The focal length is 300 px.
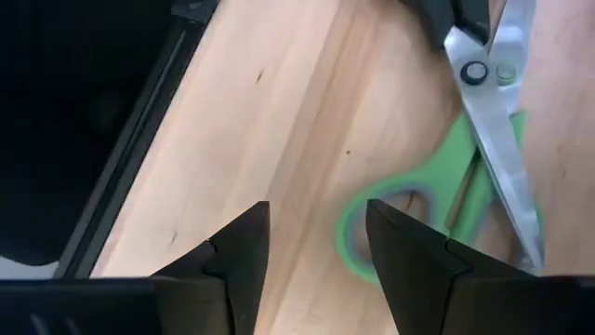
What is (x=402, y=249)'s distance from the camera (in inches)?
3.10

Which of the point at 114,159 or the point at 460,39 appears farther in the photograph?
the point at 114,159

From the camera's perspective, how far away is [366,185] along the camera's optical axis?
5.41 inches

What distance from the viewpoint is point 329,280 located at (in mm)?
133

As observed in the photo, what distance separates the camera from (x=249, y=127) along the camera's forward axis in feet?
0.505

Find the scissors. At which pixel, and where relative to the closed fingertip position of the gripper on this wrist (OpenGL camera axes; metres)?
[465,177], offset (0.060, 0.013, -0.017)

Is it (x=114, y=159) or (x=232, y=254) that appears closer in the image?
(x=232, y=254)

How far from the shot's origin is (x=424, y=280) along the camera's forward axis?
0.225ft

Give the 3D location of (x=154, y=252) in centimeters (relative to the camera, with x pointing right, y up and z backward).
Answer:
(-7.0, -4.4, -15.0)

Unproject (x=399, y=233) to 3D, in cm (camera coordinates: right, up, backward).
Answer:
(2.7, -1.8, -8.0)

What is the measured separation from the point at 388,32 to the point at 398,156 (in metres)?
0.063

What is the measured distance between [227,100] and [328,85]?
0.053 meters

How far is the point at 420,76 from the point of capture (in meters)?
0.142

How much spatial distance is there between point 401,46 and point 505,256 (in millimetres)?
103

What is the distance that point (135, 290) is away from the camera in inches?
1.36

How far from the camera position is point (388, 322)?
0.413ft
